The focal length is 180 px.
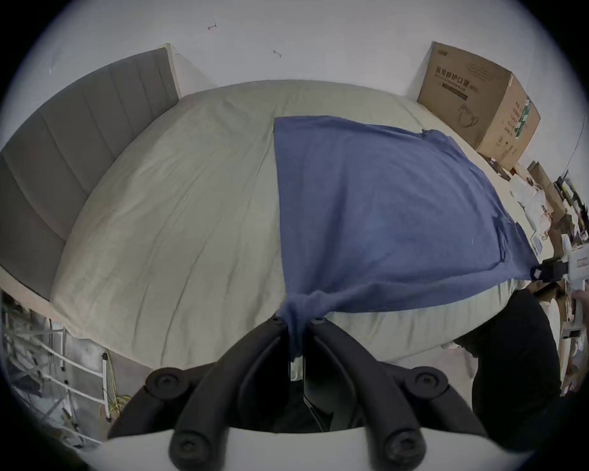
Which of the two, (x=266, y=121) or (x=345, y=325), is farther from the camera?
(x=266, y=121)

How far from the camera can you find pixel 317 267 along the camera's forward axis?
0.20 metres

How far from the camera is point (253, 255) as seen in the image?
212 mm

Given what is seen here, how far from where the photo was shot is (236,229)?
0.23 metres

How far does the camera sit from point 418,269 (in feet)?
0.66

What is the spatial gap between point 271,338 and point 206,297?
0.462 feet

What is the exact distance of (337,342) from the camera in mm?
71

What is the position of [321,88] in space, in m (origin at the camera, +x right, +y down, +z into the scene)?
(0.124, -0.674, 0.645)

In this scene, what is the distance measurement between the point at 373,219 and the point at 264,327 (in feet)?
0.70

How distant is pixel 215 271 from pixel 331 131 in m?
0.39

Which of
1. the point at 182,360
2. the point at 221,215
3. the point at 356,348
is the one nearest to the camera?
the point at 356,348

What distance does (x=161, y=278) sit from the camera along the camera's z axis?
19.1 cm

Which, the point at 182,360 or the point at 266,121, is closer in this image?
the point at 182,360

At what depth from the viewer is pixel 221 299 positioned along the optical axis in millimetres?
183

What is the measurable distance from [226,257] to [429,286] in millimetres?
263

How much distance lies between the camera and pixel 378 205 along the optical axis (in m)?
0.26

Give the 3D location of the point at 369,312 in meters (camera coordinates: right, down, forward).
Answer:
(0.084, 0.088, 0.182)

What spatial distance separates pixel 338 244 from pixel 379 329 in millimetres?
113

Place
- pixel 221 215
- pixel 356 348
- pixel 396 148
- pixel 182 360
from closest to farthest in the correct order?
pixel 356 348, pixel 182 360, pixel 221 215, pixel 396 148

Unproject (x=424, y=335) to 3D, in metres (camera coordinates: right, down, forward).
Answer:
(0.159, 0.123, 0.163)

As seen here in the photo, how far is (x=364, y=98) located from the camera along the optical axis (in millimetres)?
594

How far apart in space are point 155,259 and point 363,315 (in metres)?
0.28

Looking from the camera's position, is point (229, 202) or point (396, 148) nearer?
point (229, 202)
